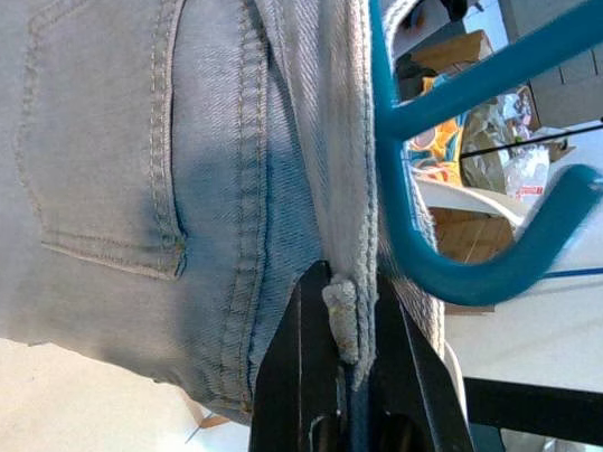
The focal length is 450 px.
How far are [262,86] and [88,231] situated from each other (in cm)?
9.0

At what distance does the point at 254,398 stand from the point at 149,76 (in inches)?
4.44

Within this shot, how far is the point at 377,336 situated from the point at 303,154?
0.049m

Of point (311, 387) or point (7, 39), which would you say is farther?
point (7, 39)

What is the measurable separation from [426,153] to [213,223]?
691mm

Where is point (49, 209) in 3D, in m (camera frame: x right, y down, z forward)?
(-0.102, -0.007, 0.182)

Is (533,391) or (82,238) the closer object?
(82,238)

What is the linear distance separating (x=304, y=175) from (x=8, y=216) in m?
0.165

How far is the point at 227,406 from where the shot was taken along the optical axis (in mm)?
126

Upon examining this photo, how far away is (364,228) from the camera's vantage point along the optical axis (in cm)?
7.8

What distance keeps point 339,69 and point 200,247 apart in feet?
0.231

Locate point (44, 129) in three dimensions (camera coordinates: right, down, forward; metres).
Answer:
(-0.107, -0.040, 0.185)

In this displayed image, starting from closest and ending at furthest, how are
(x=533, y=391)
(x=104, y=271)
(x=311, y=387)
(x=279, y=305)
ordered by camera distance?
(x=311, y=387)
(x=279, y=305)
(x=104, y=271)
(x=533, y=391)

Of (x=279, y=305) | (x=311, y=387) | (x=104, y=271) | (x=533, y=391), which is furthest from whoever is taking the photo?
(x=533, y=391)

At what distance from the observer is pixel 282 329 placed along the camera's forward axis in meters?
0.077

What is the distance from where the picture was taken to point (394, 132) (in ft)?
0.259

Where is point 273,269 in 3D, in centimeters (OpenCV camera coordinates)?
(-0.7, 1.1, 11.8)

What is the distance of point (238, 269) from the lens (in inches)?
4.83

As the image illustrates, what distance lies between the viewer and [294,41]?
10.2cm

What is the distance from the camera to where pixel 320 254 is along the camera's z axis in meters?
0.107

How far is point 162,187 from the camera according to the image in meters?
0.138

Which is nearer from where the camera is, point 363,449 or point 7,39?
point 363,449

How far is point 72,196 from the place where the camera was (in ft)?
0.562
